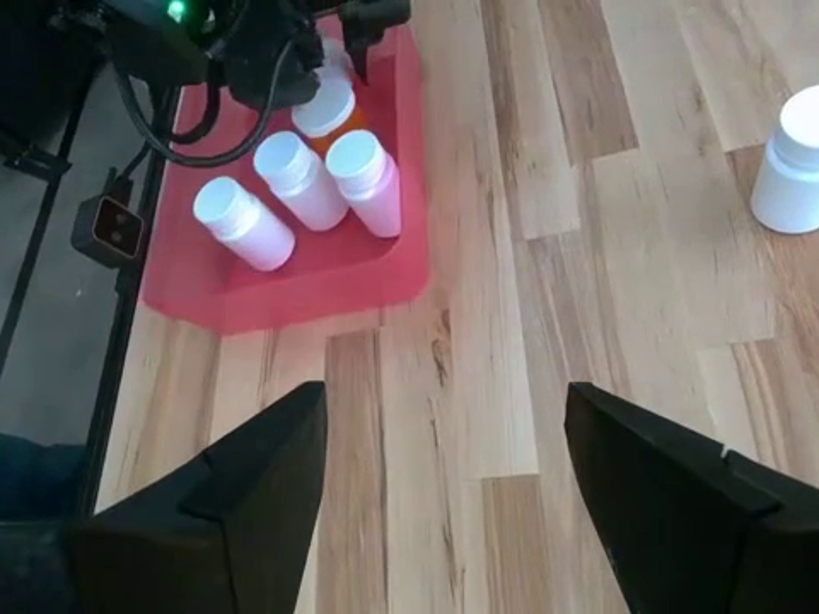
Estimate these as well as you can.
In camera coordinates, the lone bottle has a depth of 24.4 cm.
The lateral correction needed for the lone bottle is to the right.
